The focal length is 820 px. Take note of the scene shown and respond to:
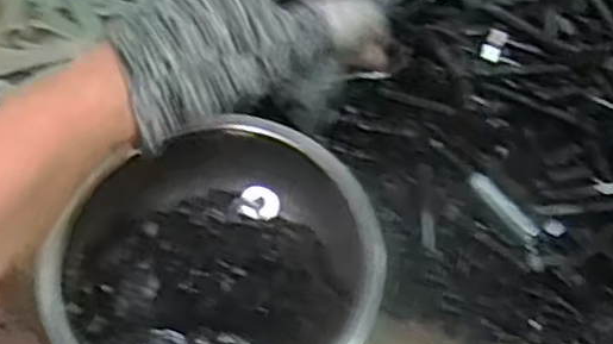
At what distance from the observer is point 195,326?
0.45 m

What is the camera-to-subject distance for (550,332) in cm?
45.8

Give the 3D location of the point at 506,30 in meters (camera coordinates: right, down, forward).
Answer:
(0.121, -0.086, 0.497)

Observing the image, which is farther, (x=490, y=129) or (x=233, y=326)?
(x=490, y=129)

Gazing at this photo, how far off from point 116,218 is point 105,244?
0.063 feet

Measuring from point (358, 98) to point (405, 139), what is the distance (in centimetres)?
4.3

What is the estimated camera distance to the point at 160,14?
12.34 inches

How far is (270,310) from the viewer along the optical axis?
0.46 m

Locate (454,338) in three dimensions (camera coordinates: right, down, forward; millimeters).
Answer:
(83, 94, 462)

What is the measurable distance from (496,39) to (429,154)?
80 mm

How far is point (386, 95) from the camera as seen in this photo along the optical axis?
1.686 feet

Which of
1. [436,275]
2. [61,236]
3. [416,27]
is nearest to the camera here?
[61,236]

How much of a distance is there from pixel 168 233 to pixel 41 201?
164mm

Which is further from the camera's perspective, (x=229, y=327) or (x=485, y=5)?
(x=485, y=5)

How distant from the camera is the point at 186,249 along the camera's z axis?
47.7 centimetres

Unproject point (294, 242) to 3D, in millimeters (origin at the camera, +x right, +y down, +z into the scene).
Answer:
(-7, 41, 481)

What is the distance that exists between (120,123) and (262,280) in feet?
0.56

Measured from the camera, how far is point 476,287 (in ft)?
1.52

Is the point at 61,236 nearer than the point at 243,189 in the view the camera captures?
Yes

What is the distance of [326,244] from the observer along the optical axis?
1.568ft

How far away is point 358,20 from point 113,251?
0.682 feet

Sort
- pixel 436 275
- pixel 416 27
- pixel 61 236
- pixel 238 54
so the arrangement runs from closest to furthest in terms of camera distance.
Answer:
pixel 238 54, pixel 61 236, pixel 436 275, pixel 416 27

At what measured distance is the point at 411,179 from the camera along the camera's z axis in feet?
1.67
